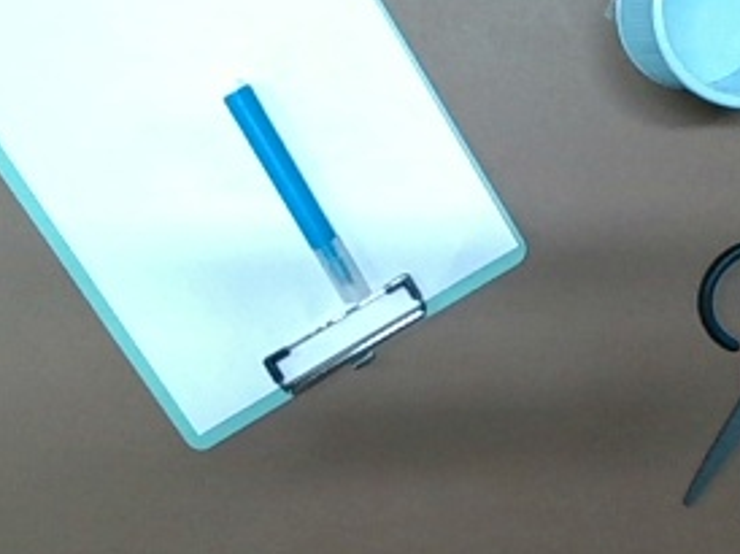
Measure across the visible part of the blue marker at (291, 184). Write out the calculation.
Actual span: about 13.0 cm
Edge pixels: (235, 90), (360, 301)
Span in pixels = sqrt((360 - 235)^2 + (301 - 90)^2) = 245 px
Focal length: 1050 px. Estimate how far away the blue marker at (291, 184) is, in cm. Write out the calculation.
Depth = focal length * actual span / span in pixels = 1050 * 13.0 / 245 = 55.7 cm
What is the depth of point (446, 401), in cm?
59.5
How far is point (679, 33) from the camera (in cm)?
54.3
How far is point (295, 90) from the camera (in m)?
0.553
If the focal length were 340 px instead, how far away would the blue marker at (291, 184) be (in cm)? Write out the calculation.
Depth = focal length * actual span / span in pixels = 340 * 13.0 / 245 = 18.0 cm
